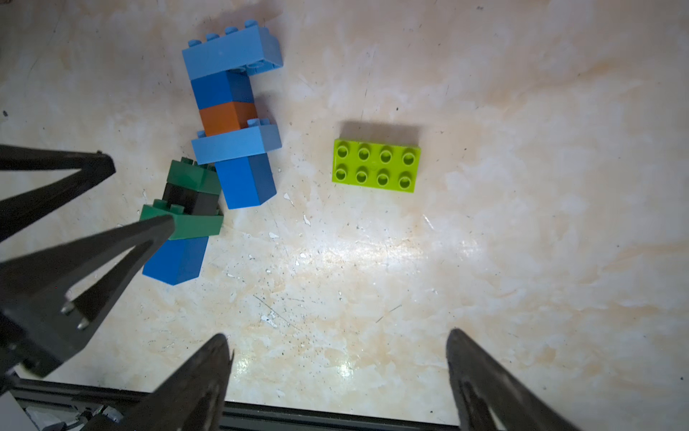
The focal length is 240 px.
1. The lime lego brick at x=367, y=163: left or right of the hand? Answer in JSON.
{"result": "right"}
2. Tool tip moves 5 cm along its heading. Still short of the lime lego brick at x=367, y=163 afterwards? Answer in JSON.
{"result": true}
